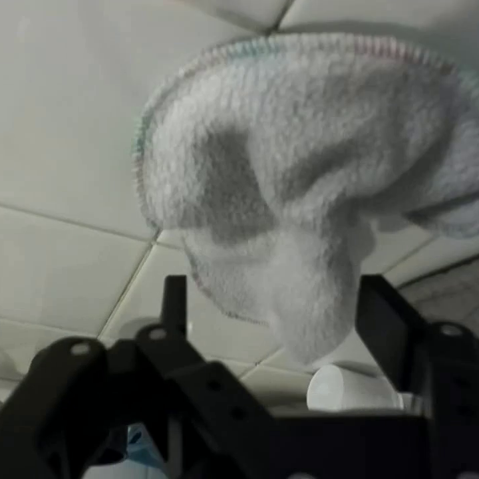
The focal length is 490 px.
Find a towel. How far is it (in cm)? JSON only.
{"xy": [317, 134], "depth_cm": 13.9}
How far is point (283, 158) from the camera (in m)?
0.14
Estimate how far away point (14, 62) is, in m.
0.15
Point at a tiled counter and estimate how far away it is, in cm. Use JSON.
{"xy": [11, 259], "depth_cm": 23.8}
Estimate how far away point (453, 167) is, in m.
0.15
